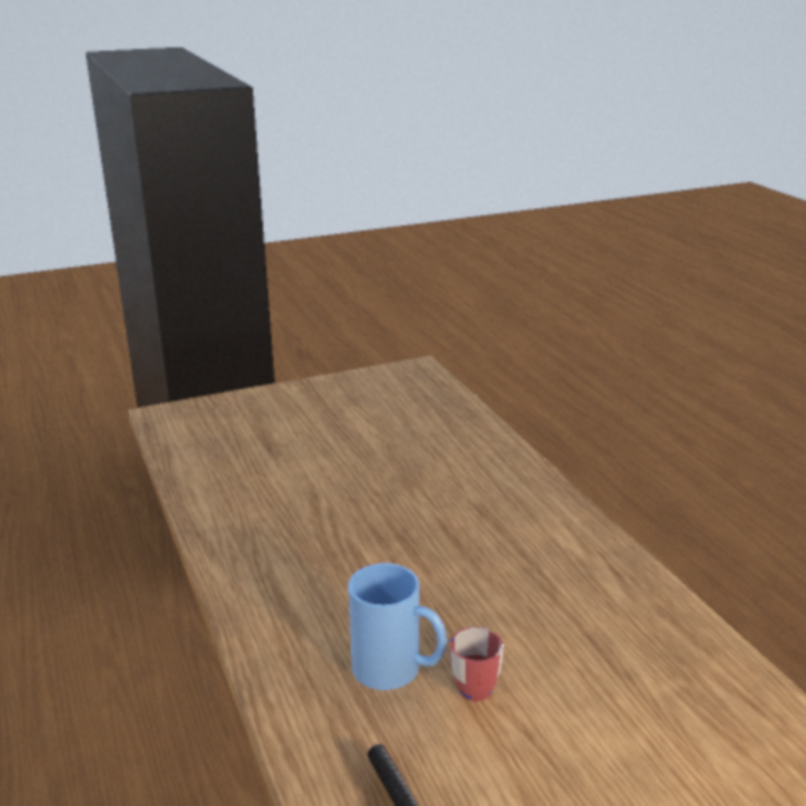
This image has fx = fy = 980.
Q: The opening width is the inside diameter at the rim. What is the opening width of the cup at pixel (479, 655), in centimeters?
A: 5.1
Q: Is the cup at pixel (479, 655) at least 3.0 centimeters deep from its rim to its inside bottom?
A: yes
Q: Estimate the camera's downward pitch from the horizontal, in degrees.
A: 27
